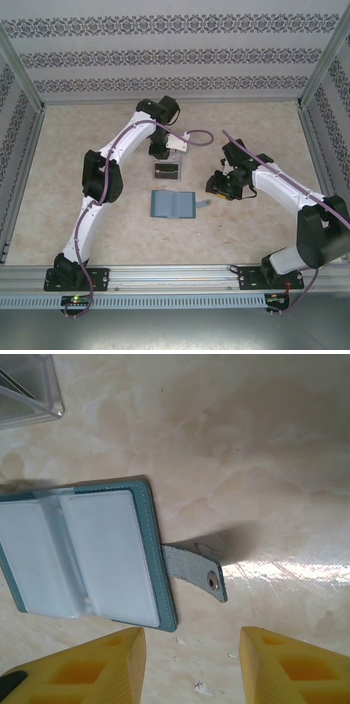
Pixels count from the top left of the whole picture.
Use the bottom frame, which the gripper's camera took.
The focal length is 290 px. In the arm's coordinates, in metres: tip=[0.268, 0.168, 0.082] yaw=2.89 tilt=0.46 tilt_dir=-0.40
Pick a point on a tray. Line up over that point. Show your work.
Tray: at (1, 391)
Spot straight below the gripper: (252, 551)
Error right in the image ≈ -0.120 m
Error up in the image ≈ 0.080 m
Image right, in the arm's axes = (cos(yaw), sin(yaw)) = (cos(2.89), sin(2.89)) = (-0.969, 0.249)
Image up, in the arm's axes = (-sin(yaw), cos(yaw)) = (-0.249, -0.969)
Move = error right × image right + error up × image up = -0.120 × (-0.969, 0.249) + 0.080 × (-0.249, -0.969) = (0.096, -0.107) m
New position = tip + move = (0.268, 0.168) + (0.096, -0.107) = (0.364, 0.061) m
Distance to move = √(0.096² + (-0.107)²) = 0.144 m
Lined up already (within 0.02 m)? 0.144 ≥ 0.02, so no
